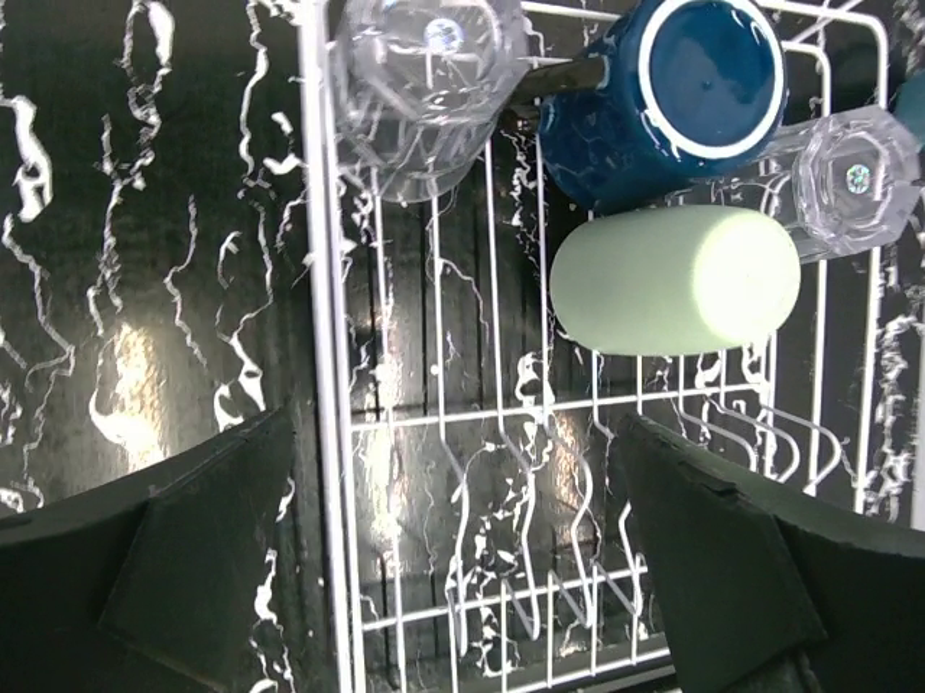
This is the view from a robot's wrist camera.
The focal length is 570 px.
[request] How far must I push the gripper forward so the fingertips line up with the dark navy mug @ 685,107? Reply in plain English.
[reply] Projected onto the approach axis, the distance from the fingertips to the dark navy mug @ 685,107 comes to 0.146 m.
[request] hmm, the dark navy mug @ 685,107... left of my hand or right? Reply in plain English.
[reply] The dark navy mug @ 685,107 lies to the gripper's right.
